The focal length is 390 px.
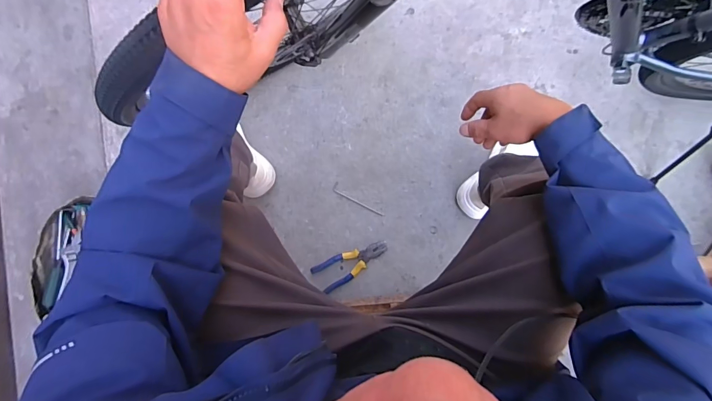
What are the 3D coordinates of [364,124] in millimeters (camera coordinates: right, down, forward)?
(23, -195, 992)

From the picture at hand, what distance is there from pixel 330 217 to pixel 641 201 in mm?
669

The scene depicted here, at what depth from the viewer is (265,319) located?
500 millimetres

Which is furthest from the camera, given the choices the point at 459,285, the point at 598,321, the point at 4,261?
the point at 4,261

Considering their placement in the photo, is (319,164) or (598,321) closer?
(598,321)

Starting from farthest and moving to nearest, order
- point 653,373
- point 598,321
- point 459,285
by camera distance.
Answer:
point 459,285 > point 598,321 > point 653,373

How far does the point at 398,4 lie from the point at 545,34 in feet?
1.304

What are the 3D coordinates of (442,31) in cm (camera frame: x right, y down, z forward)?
(22.5, -44.2, 101.7)

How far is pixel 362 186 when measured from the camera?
973mm

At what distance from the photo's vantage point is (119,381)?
31.7 centimetres

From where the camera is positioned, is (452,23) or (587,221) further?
(452,23)

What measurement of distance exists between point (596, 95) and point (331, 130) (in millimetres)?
696

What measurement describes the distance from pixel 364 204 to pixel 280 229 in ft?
0.711

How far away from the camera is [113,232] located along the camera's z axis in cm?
37.2

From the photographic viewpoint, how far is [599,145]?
0.429 m

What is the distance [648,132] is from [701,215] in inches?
9.37

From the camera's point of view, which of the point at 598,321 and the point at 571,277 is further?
the point at 571,277

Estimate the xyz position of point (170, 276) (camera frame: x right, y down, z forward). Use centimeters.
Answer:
(-19.1, 7.8, 40.1)

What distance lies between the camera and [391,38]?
3.307 feet

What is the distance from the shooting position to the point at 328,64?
3.267ft

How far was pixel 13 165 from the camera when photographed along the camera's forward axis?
0.955 m

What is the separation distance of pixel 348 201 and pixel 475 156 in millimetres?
343

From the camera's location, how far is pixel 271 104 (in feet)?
3.191
